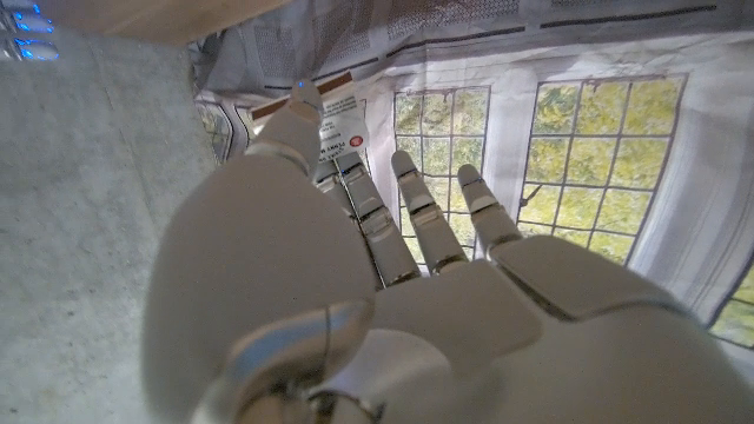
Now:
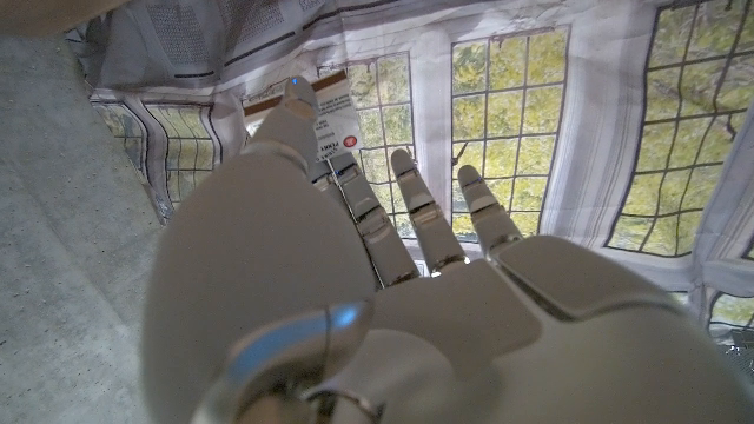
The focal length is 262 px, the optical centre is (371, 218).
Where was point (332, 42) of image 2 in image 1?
[413, 71]
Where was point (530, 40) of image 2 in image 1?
[633, 87]
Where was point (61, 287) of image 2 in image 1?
[142, 253]
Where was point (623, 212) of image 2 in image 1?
[736, 297]
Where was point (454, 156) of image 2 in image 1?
[524, 196]
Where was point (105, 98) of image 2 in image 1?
[206, 99]
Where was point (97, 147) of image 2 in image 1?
[191, 139]
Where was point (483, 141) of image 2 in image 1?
[560, 187]
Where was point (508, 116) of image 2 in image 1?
[594, 164]
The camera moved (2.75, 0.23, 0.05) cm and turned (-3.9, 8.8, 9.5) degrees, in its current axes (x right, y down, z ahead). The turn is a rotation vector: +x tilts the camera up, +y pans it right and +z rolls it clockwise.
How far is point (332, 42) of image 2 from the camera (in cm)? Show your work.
Same point in image 1: (413, 71)
Lens distortion: small, but non-square pixels can throw off triangulation
Depth by eye ≈ 43.4 cm
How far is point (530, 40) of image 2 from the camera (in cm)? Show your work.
Same point in image 1: (633, 87)
Lens distortion: small, but non-square pixels can throw off triangulation
Depth by eye ≈ 38.0 cm
